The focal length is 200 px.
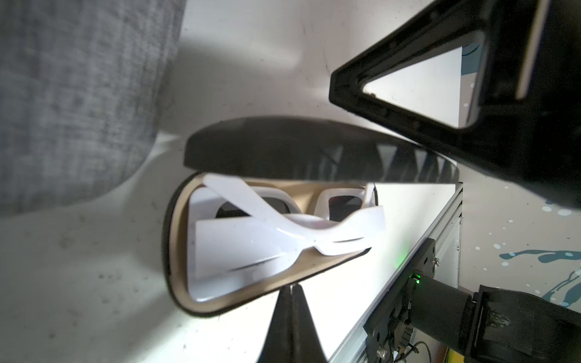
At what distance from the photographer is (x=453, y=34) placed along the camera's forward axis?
0.071 meters

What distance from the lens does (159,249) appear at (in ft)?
0.296

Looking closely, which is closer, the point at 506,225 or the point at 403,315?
the point at 403,315

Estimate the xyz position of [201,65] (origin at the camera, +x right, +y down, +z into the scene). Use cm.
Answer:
(-4.0, -4.9, 9.1)

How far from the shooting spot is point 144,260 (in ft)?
0.284

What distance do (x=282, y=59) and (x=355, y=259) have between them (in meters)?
0.175

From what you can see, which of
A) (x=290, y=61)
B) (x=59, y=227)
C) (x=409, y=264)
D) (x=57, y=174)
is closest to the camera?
(x=57, y=174)

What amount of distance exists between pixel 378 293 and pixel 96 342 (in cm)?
25.2

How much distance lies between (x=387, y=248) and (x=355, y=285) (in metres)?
0.069

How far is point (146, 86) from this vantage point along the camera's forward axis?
0.175 feet

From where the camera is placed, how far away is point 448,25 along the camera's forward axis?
70 millimetres

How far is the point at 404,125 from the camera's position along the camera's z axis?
7.8cm

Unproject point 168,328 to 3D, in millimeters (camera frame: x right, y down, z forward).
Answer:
(-57, 65, 97)

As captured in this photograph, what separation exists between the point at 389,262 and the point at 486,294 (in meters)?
0.106

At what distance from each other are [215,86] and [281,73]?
0.137ft

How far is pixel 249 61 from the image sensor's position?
105mm

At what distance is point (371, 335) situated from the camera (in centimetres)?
22.1

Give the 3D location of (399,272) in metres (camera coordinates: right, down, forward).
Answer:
(0.145, 0.114, 0.276)

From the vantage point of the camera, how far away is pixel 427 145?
0.241 ft

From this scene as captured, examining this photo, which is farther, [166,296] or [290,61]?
[290,61]

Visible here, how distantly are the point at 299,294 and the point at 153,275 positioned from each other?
0.064m

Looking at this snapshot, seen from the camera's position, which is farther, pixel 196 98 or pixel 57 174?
pixel 196 98

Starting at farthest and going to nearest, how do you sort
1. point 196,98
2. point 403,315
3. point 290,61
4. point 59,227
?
1. point 403,315
2. point 290,61
3. point 196,98
4. point 59,227
